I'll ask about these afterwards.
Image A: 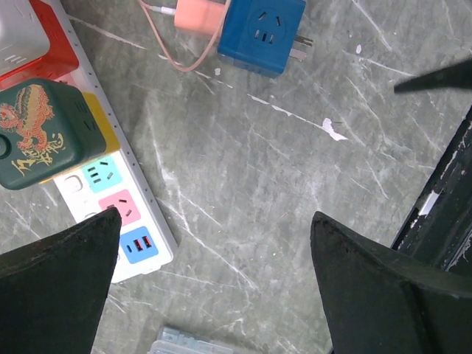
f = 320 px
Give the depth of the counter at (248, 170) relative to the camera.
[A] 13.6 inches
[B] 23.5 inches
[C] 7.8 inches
A
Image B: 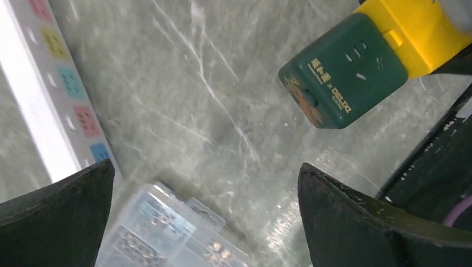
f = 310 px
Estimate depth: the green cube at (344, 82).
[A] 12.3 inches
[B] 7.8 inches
B
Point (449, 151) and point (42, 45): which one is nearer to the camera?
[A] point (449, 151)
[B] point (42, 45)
B
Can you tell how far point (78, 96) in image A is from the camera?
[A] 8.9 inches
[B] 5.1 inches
A
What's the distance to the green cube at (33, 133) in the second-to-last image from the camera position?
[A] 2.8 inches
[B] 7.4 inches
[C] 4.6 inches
B
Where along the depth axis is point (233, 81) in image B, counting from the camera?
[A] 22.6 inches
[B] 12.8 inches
B
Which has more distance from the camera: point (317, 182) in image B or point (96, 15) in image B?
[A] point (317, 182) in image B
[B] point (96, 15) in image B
B
